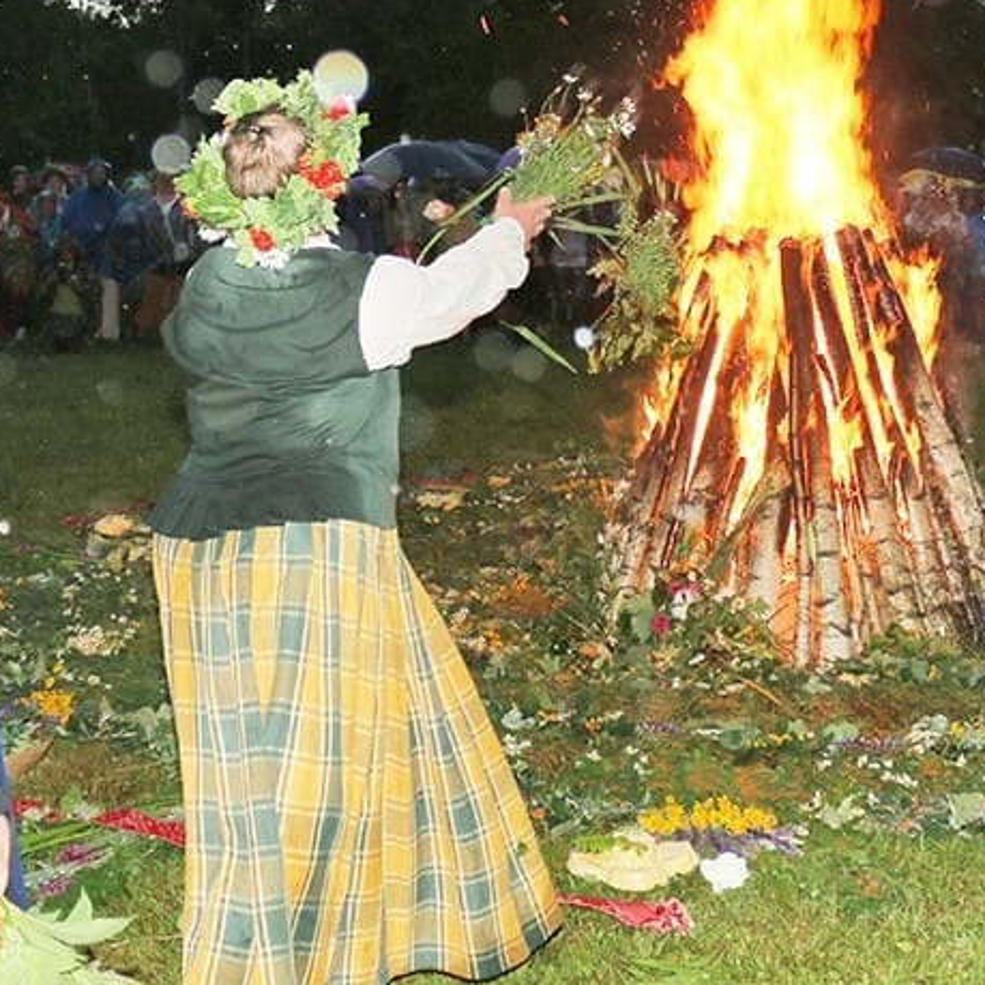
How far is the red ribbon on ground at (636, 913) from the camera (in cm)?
586.3
